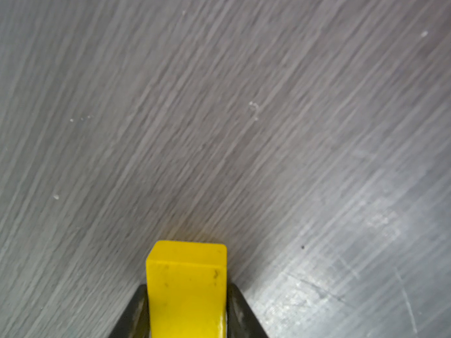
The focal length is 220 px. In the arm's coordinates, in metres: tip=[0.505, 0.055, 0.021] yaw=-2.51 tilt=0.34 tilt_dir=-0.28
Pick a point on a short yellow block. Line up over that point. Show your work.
Short yellow block: pixel (186, 267)
Where the gripper would land: (194, 294)
Gap right in the picture: about -0.001 m
Gap up in the picture: about 0.019 m
Picture right, in the arm's axes = (cos(yaw), sin(yaw)) = (cos(-2.51), sin(-2.51)) = (-0.807, -0.590)
Picture up, in the arm's axes = (-sin(yaw), cos(yaw)) = (0.590, -0.807)
Move = gap right * picture right + gap up * picture up = -0.001 * (-0.807, -0.590) + 0.019 * (0.590, -0.807) = (0.012, -0.015) m
Goal = tip + move = (0.505, 0.055) + (0.012, -0.015) = (0.517, 0.040) m
Distance to move = sqrt(0.012^2 + (-0.015)^2) = 0.019 m
Lined up before the move (within 0.02 m)? 0.019 < 0.02, so yes
